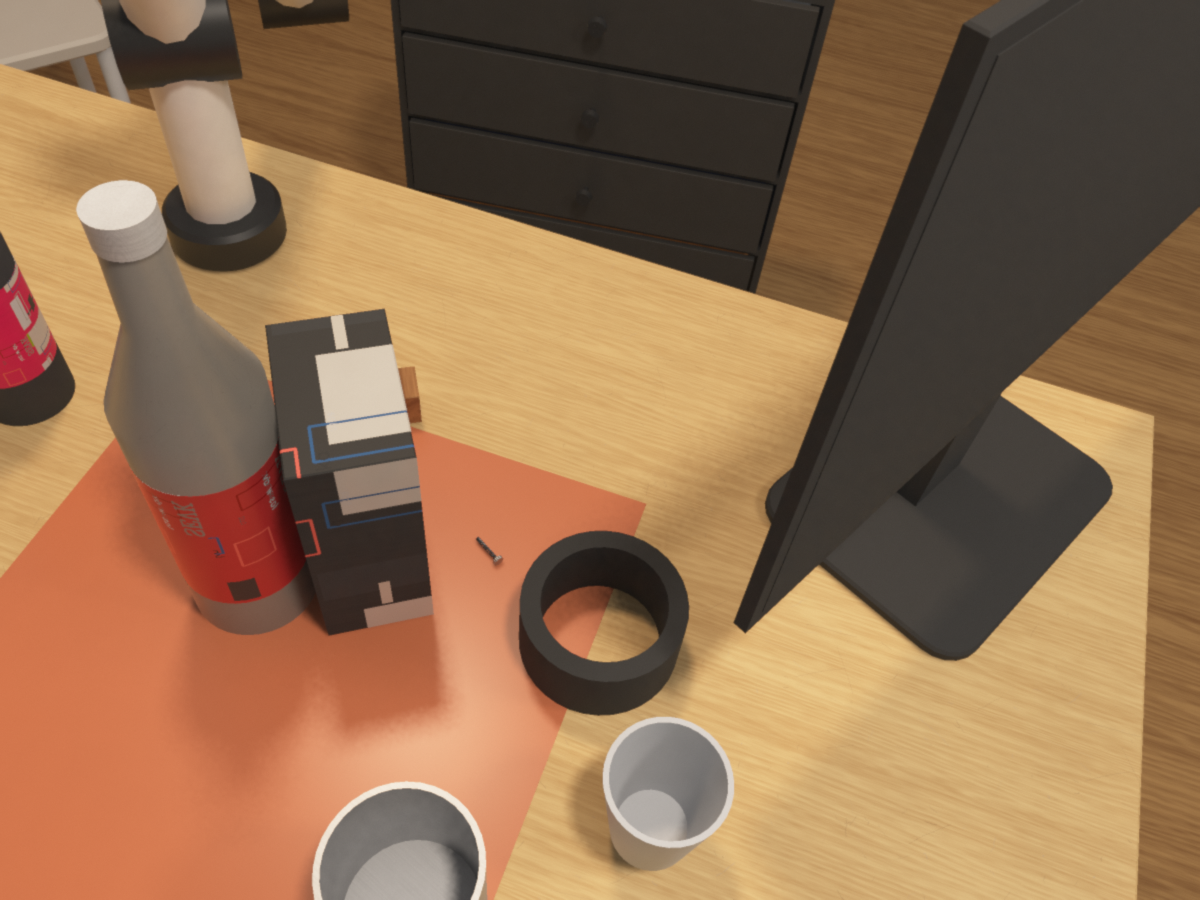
[request] Along the viewing direction, how far away is the point at (540, 162)?
[reply] 165.2cm
[request] Give me the depth of the cup at (665, 791).
[reply] 58.7cm
[request] Has the box at (351, 468) got more than 90cm of space between it and the camera? Reply YES or NO.
[reply] NO
[request] Does the point at (307, 151) lie farther from the camera than the monitor at (973, 302)? Reply YES or NO.
[reply] YES
